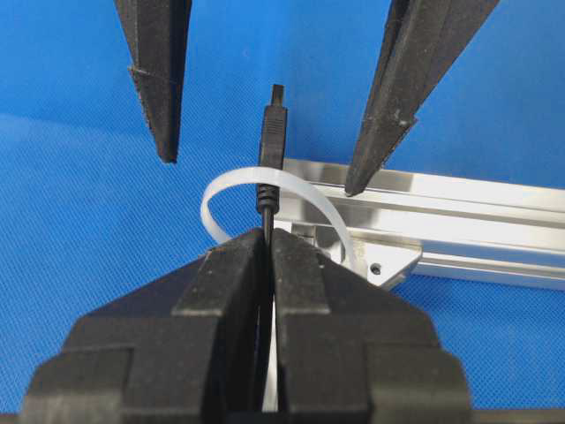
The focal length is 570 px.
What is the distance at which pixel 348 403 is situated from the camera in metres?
0.067

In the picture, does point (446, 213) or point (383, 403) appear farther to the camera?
point (446, 213)

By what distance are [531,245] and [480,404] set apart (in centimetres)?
5.6

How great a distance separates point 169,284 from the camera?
101 mm

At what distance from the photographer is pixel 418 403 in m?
0.067

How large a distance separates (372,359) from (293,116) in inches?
7.40

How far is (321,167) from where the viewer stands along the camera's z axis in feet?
0.665

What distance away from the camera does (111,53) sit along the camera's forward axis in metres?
0.266

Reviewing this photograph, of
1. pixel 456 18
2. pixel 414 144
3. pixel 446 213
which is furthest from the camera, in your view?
pixel 414 144

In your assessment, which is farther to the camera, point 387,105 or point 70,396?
point 387,105

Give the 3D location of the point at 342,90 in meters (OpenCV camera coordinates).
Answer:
(0.029, -0.059, 0.260)

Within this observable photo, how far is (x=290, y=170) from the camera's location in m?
0.202

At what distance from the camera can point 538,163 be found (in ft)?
0.799

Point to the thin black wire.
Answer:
[263,199]

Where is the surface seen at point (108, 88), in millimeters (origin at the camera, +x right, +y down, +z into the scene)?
(-76, -58, 255)

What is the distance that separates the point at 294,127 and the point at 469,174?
0.076 metres

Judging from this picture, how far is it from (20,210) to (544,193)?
19.3 cm

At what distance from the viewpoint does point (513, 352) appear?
0.201 metres
